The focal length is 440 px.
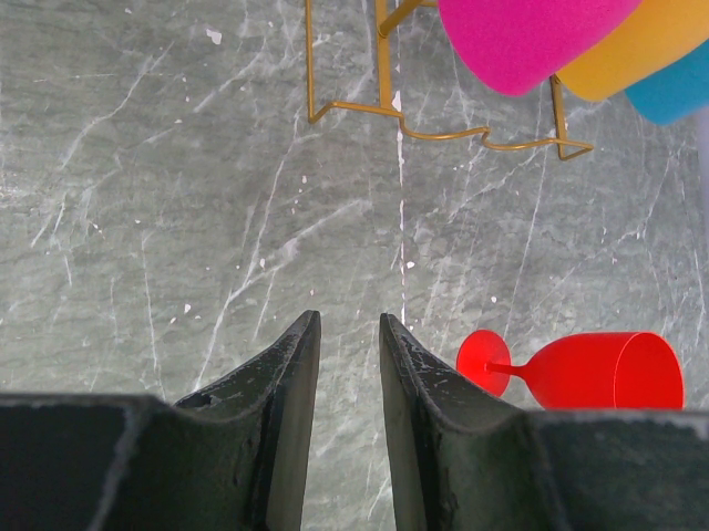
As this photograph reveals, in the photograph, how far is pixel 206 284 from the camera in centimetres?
32.9

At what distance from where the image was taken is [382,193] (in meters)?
0.412

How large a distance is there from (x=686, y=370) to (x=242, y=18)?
736 millimetres

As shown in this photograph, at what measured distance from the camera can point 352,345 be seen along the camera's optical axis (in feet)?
1.249

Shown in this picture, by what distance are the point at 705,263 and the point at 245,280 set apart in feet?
2.421

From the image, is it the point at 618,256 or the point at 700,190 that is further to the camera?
the point at 700,190

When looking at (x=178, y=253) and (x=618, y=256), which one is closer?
(x=178, y=253)

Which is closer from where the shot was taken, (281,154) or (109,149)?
(109,149)

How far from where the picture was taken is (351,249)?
0.390m

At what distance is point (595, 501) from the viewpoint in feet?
0.112

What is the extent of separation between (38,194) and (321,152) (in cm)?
21.5

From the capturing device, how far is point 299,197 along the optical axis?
0.372m

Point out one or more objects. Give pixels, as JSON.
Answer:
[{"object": "golden wire wine glass rack", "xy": [383, 55]}]

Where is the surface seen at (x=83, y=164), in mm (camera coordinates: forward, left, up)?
(298, 188, 73)

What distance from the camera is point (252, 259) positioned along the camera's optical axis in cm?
34.7

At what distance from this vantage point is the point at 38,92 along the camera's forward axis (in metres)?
0.290

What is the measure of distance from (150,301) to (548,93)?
1.716ft

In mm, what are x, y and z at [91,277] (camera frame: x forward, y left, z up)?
(294, 179, -6)
